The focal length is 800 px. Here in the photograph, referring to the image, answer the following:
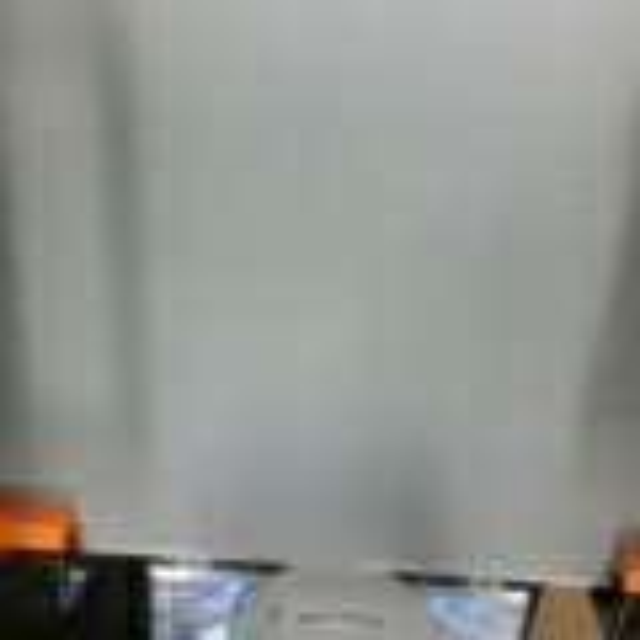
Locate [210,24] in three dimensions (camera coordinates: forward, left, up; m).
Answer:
(0.301, 0.050, 0.119)

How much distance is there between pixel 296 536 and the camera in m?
0.393

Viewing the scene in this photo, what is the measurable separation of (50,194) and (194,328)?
0.078 m

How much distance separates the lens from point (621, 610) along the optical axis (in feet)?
1.343

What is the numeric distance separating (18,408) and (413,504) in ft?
0.611

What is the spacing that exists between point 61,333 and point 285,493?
0.410 ft

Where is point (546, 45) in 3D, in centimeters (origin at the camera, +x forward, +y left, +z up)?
(30.3, -7.4, 11.1)

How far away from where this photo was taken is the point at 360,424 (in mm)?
369

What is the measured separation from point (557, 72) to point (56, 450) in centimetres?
26.9

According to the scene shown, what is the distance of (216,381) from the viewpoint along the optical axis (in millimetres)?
361

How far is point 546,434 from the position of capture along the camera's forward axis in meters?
0.372

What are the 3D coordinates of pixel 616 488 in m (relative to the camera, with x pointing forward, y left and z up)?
(0.383, -0.127, -0.067)

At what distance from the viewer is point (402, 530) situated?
392 millimetres

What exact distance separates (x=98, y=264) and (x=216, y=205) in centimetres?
5.6

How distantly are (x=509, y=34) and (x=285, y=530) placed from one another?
0.790 feet

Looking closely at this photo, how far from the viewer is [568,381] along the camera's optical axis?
36.1cm

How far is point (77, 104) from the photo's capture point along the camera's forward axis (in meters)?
0.313

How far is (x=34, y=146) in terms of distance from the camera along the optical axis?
0.320 m
